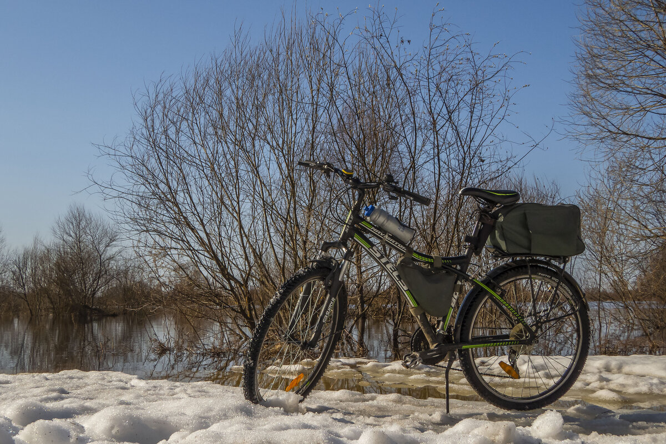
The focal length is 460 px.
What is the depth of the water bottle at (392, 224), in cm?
256.8
